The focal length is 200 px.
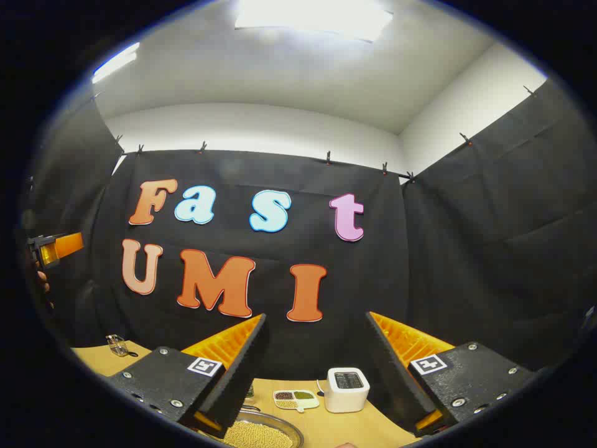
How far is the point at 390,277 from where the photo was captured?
90.9 cm

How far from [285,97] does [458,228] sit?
249.1cm

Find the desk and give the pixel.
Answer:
(351, 429)

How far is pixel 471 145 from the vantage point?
669mm

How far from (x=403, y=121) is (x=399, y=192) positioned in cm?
199.0

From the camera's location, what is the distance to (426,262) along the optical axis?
2.757ft

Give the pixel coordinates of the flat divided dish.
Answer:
(296, 399)

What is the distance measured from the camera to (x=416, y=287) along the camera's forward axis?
0.84 m

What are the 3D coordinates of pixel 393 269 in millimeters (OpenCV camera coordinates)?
(493, 266, 926)

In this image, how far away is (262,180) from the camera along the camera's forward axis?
42.14 inches

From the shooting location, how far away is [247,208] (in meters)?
0.99

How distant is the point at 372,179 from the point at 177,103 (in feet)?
9.48

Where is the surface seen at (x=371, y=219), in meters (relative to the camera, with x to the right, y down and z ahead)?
(0.396, -0.030, 1.032)

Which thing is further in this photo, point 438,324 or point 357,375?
point 438,324

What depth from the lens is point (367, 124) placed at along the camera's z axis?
7.976 feet

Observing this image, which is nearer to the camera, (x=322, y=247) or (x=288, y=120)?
(x=322, y=247)

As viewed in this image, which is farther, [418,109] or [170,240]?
[418,109]

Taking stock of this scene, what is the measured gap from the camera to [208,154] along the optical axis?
3.550 feet

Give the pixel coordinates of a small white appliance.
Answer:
[346,389]

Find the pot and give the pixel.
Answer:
[258,432]

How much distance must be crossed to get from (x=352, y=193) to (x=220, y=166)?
791 millimetres
